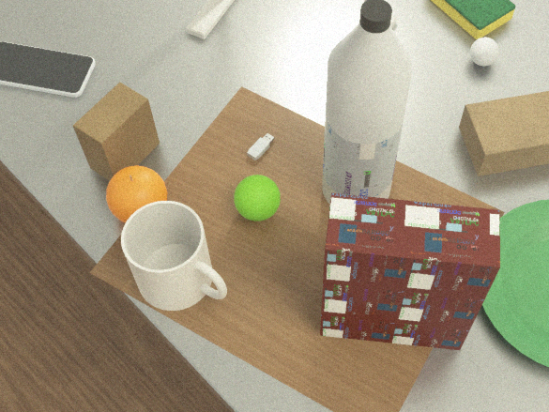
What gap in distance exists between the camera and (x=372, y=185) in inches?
36.45

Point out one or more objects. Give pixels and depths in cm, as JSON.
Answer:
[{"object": "box", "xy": [406, 269], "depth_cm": 73.5}, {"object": "plug", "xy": [260, 146], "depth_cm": 103.2}, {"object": "ball", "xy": [257, 197], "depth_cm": 94.0}]

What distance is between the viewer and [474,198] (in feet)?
3.26

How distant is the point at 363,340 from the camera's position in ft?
2.95

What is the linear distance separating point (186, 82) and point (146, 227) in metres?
0.27

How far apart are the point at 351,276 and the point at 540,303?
28.5cm

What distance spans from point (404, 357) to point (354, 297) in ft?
0.44

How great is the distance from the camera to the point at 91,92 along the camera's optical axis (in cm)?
109.7

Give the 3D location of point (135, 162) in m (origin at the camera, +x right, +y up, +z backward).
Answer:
(-0.177, 0.055, -1.024)

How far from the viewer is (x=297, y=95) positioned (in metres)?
1.09

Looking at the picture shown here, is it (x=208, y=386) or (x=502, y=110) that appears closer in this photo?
(x=208, y=386)

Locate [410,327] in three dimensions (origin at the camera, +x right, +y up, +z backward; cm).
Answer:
(14.8, -13.2, -84.9)

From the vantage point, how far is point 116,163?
988mm

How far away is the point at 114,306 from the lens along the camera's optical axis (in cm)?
159.0

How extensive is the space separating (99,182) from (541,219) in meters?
0.56

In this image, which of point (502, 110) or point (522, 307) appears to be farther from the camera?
point (502, 110)

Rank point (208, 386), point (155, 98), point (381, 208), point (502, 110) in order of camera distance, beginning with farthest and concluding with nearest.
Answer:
1. point (155, 98)
2. point (502, 110)
3. point (208, 386)
4. point (381, 208)

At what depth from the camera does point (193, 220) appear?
2.921 ft
